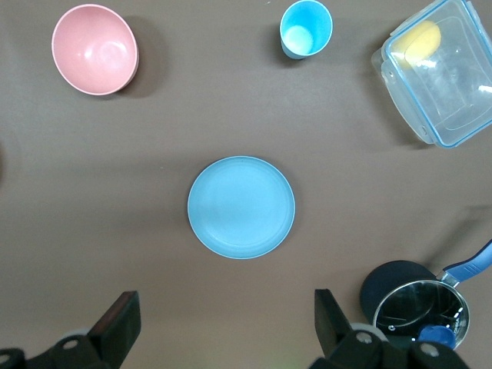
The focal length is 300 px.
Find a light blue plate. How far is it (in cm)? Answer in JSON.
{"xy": [241, 204], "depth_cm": 57.2}
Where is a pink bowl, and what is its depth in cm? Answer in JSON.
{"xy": [94, 49], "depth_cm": 51.0}
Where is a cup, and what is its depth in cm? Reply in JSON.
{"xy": [306, 23], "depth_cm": 47.9}
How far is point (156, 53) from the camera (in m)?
0.520
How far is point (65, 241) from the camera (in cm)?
59.6
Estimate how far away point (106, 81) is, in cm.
51.7
